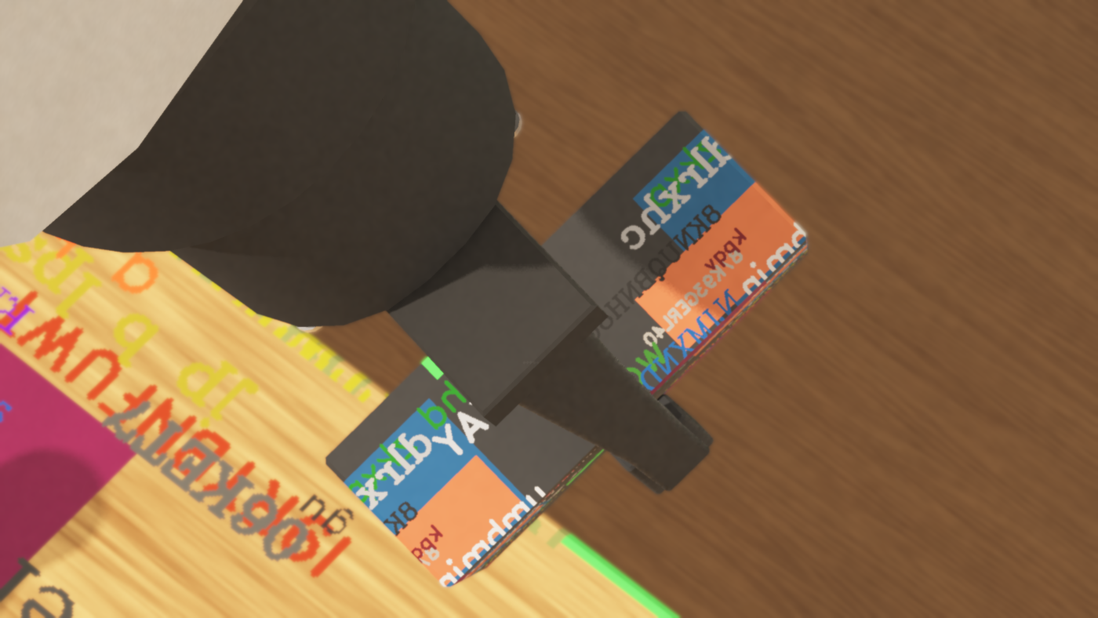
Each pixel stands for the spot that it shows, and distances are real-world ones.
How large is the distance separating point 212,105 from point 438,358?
0.286 ft

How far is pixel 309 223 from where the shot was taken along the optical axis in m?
0.533

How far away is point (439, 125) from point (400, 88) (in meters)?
0.015

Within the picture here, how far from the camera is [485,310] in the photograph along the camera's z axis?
562 mm

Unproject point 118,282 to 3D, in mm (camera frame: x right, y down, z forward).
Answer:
(-112, -7, 1075)

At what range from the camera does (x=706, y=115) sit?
190.1cm

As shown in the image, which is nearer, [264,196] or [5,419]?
[264,196]

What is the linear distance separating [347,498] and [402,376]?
79.0 cm

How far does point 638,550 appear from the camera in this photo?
5.883 feet

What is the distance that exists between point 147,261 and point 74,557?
0.285ft

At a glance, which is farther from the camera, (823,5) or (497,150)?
(823,5)

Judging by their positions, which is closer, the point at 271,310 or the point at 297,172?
the point at 297,172

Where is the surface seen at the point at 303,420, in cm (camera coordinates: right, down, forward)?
(-6.3, 2.9, 105.6)

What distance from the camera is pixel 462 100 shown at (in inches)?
21.53

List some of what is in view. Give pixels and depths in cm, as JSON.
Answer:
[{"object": "box", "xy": [664, 310], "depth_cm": 64.2}]

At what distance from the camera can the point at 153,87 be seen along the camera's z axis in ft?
1.455

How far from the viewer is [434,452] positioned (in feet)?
2.114

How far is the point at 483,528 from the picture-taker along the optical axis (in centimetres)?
64.3
